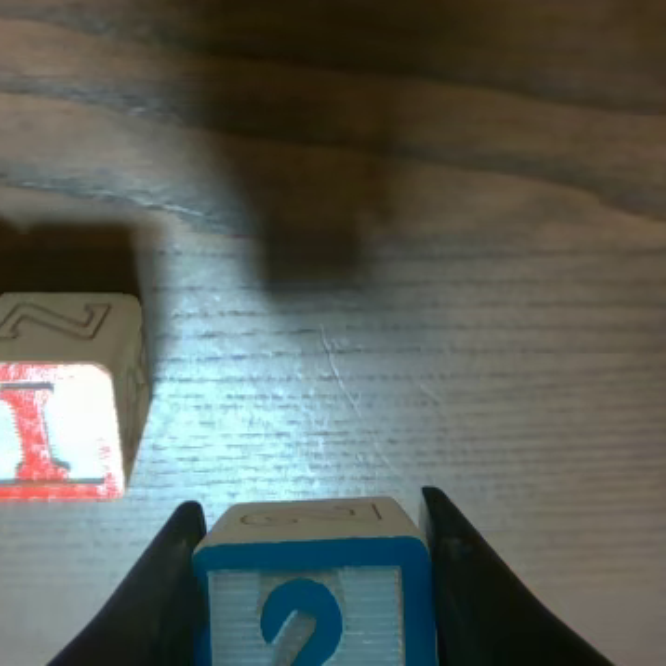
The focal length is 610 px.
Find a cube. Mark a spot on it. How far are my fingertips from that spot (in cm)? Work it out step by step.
Where the fingertips would meet: at (294, 550), depth ≈ 9.5 cm
Cube: at (43, 384), depth ≈ 10.2 cm
Forward = object depth - fingertip depth = 10.2 - 9.5 = 0.7 cm
Right of the fingertips ≈ -4.2 cm
Down from the fingertips ≈ -2.5 cm
Straight-line distance = sqrt(forward^2 + right^2 + down^2) = sqrt(0.7^2 + (-4.2)^2 + (-2.5)^2) = 4.9 cm
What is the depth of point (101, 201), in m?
0.12
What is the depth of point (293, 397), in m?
0.14
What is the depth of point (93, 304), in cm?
12.3
